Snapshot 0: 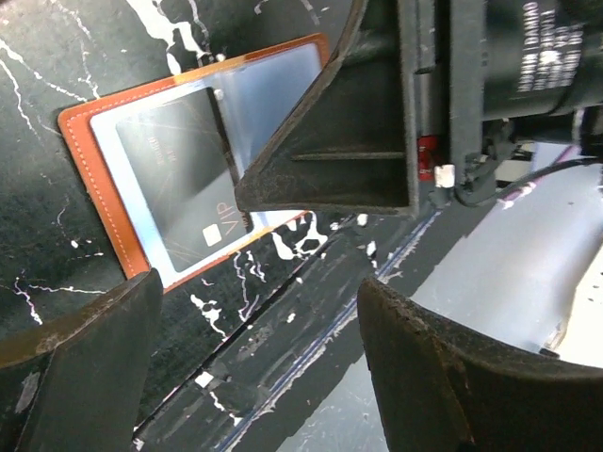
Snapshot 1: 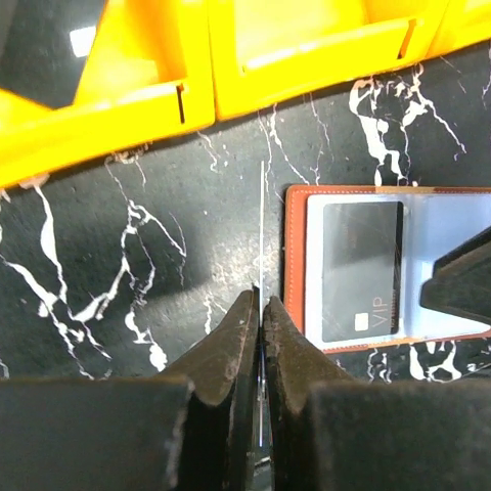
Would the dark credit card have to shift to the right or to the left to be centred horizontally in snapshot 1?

left

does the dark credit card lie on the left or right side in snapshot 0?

left

